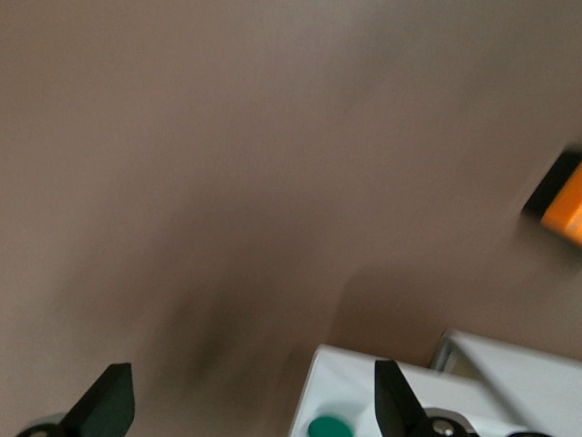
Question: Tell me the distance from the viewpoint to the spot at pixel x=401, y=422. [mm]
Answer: The spot at pixel x=401, y=422 sits about 115 mm away.

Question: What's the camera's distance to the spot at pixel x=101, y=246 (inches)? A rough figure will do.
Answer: It's 15 in away.

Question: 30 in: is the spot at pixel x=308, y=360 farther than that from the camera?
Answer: No

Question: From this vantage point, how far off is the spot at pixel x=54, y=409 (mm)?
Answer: It's 424 mm away.

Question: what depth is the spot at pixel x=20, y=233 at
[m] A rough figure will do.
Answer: Maybe 0.38 m.

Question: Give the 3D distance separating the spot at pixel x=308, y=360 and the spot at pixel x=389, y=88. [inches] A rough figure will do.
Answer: About 11 in apart.

